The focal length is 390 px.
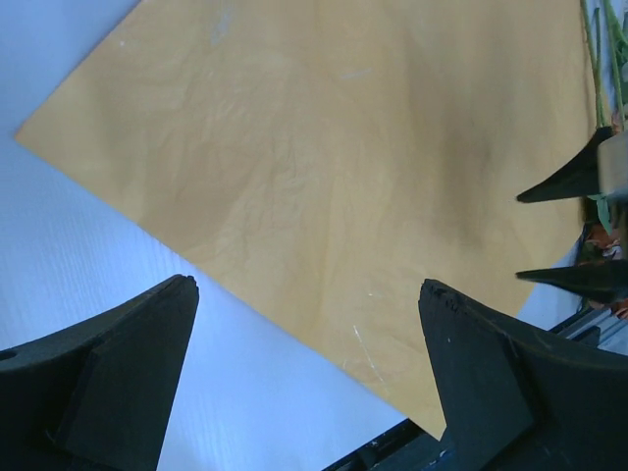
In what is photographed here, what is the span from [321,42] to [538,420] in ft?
0.964

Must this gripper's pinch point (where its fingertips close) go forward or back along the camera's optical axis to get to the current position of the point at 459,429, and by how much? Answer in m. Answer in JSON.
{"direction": "back", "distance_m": 0.040}

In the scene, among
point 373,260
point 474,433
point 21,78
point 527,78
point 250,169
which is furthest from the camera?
point 527,78

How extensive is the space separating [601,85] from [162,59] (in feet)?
1.913

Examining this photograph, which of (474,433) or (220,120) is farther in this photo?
(220,120)

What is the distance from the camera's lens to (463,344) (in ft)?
0.348

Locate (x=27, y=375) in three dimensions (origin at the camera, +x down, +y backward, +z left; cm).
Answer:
(2.2, -6.1, 4.6)

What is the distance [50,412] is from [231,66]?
0.814 ft

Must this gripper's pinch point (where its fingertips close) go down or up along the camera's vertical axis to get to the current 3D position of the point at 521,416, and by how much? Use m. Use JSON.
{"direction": "down", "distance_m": 0.018}

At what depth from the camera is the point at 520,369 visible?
7.8 centimetres

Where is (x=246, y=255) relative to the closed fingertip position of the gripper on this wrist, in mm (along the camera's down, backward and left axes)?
(-4, -151, 50)

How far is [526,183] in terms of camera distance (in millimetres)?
481

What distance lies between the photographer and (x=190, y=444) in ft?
1.015

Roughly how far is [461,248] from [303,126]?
0.807ft

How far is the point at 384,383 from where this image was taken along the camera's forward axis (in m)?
0.413

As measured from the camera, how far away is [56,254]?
0.767 ft

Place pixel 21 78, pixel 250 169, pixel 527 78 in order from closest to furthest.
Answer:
pixel 21 78
pixel 250 169
pixel 527 78

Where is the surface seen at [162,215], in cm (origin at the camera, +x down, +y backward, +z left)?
(-1.5, -26.2, 10.4)

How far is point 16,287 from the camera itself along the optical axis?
0.226 m

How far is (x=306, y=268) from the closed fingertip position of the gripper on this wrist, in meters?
0.183

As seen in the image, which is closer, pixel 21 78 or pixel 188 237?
pixel 21 78

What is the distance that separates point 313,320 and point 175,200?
161 millimetres

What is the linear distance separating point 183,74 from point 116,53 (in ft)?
0.129

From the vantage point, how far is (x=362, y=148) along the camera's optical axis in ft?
1.110

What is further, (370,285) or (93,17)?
(370,285)

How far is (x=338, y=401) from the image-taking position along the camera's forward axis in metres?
0.387

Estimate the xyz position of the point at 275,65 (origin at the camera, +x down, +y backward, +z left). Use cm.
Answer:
(-12.6, -28.1, 2.9)
